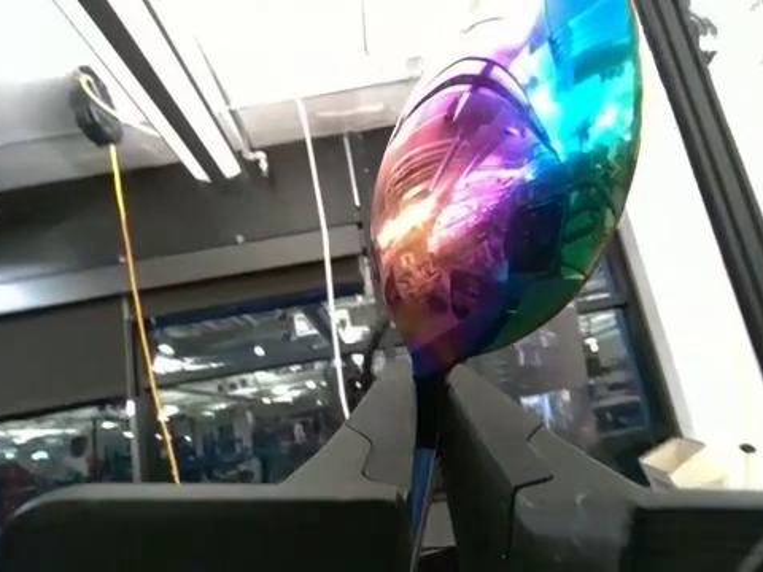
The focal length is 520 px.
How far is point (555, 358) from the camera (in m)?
1.078
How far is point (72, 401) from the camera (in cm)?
318.7
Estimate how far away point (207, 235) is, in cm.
302.8
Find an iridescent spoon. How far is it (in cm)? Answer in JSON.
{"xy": [514, 151], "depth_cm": 8.2}
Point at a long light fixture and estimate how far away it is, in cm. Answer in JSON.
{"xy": [118, 24], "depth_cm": 106.3}
